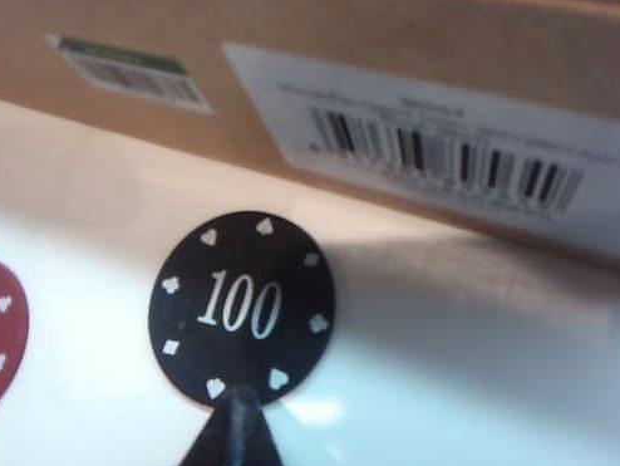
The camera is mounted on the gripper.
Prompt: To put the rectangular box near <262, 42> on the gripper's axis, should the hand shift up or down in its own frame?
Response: up

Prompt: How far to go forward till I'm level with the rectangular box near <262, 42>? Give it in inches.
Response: 0.4 inches

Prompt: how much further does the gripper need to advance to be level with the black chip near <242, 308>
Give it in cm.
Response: 2.1 centimetres

